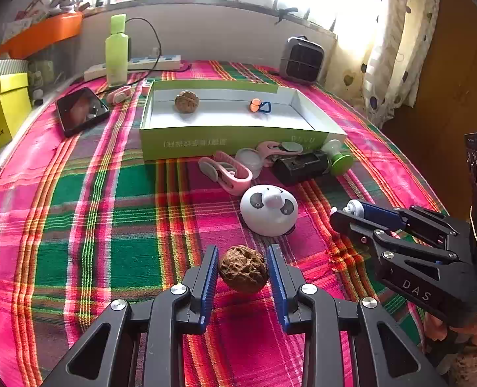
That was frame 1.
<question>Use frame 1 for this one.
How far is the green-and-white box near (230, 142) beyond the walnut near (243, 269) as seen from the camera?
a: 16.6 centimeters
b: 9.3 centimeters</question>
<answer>b</answer>
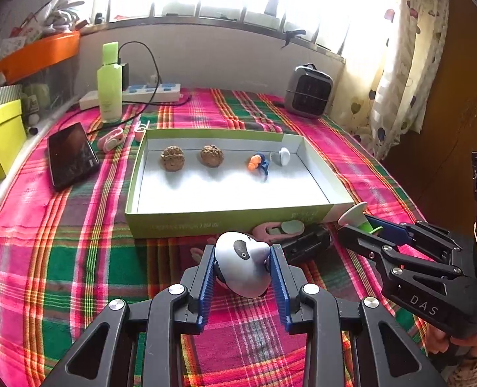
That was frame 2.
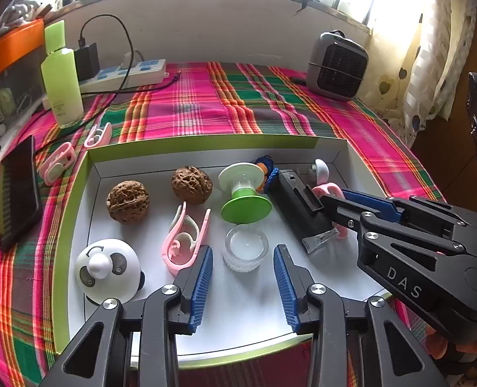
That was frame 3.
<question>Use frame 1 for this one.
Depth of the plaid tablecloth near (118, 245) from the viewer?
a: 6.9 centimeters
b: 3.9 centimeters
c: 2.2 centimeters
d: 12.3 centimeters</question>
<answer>d</answer>
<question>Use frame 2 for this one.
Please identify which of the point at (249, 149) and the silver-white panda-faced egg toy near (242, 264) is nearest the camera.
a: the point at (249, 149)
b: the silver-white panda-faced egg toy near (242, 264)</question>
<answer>b</answer>
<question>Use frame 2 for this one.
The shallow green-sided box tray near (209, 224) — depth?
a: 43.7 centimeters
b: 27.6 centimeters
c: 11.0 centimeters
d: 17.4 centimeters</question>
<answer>d</answer>
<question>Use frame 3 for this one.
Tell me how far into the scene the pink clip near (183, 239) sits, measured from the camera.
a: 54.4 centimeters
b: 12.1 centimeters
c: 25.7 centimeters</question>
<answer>b</answer>
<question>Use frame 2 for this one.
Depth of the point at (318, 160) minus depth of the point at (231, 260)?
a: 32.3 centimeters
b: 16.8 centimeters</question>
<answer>b</answer>
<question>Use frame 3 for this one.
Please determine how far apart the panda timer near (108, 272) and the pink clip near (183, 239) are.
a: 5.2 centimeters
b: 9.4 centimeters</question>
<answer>a</answer>
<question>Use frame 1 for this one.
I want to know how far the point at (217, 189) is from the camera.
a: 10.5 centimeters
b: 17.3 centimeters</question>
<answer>b</answer>
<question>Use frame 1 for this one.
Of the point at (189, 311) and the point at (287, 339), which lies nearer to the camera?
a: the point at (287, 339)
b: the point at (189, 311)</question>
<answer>b</answer>
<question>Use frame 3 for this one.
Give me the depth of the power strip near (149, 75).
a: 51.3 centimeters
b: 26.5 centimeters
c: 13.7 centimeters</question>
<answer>b</answer>
